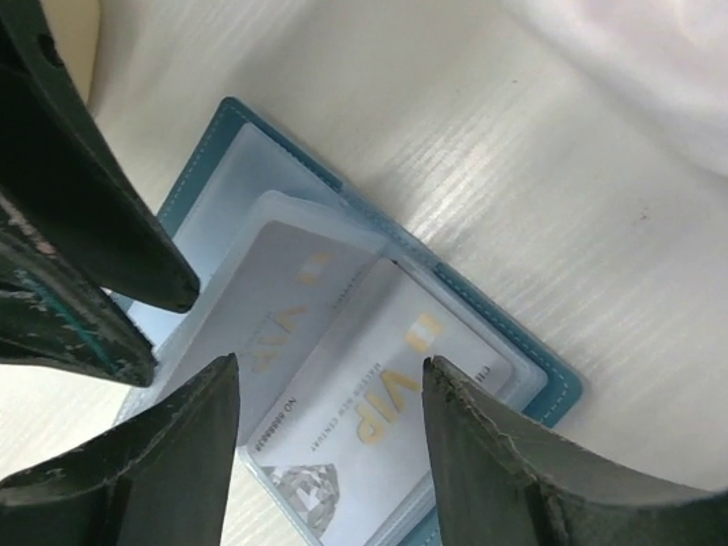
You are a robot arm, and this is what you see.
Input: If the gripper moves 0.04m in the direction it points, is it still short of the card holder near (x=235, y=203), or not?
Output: Yes.
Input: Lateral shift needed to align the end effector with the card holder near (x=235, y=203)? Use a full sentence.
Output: The lateral move that lines the hand up with the card holder near (x=235, y=203) is 0.034m to the left.
